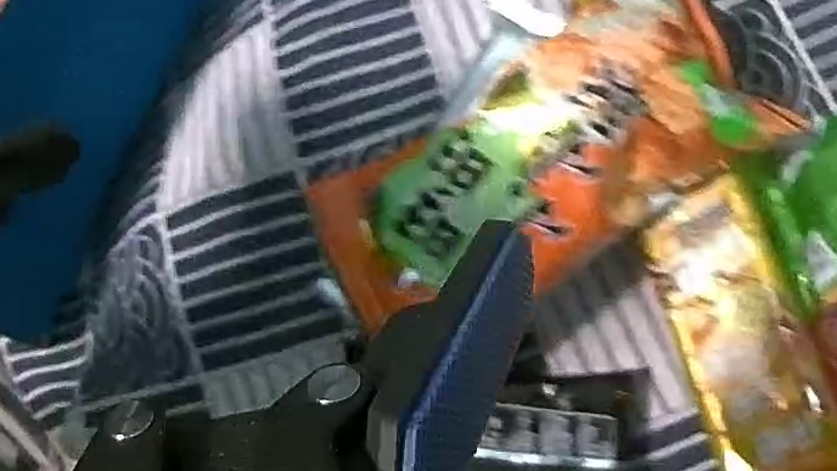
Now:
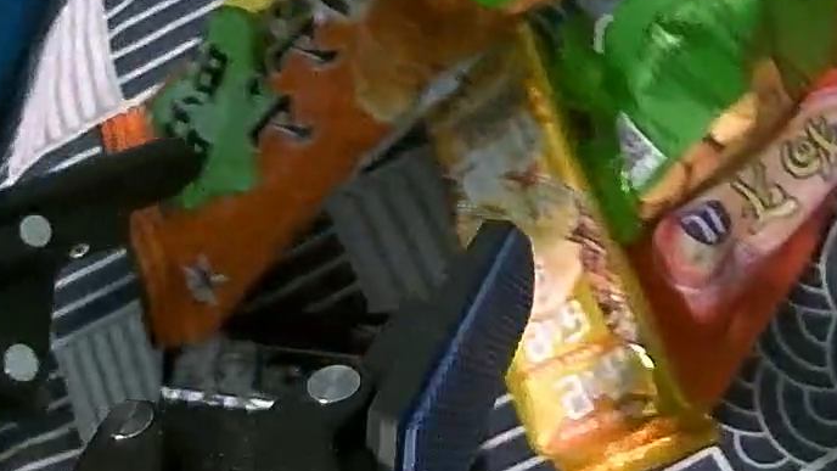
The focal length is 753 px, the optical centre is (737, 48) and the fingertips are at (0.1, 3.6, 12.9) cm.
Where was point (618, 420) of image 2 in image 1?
[801, 468]
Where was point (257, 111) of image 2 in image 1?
[516, 209]
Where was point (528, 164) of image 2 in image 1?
[737, 266]
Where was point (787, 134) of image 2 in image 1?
out of view
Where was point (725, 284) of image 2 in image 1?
out of view
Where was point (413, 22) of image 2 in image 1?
[657, 149]
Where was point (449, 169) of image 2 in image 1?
[661, 264]
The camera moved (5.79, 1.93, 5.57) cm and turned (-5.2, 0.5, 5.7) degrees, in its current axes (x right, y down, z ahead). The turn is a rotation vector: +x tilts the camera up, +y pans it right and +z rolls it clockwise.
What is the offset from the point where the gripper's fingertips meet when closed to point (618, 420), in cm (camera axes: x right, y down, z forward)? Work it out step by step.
Same point in image 1: (801, 468)
Lens distortion: too large to triangulate
Depth ≈ 15.9 cm
Right of the camera ≈ -2.8 cm
Down from the camera ≈ 8.7 cm
Offset = (right, down, depth) − fingertips = (-2.8, 8.7, 15.9) − (0.1, 3.6, 12.9) = (-2.9, 5.1, 3.0) cm
Is that point where the fingertips would close? no
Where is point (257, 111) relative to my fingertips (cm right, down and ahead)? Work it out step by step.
Same point in image 1: (516, 209)
Lens distortion: too large to triangulate
Depth ≈ 16.2 cm
Right of the camera ≈ -12.2 cm
Down from the camera ≈ 1.6 cm
Offset = (right, down, depth) − fingertips = (-12.2, 1.6, 16.2) − (0.1, 3.6, 12.9) = (-12.3, -2.0, 3.3) cm
Is that point where the fingertips would close? no
